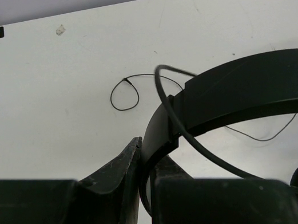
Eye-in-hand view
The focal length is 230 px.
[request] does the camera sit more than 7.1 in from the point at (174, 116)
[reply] No
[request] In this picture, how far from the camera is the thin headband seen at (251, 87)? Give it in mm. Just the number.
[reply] 68
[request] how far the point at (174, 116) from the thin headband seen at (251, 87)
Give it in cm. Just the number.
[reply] 2.8
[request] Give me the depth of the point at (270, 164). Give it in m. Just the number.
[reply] 0.517
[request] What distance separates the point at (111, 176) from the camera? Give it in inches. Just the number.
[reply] 3.3
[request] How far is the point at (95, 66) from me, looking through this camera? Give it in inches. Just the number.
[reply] 23.4
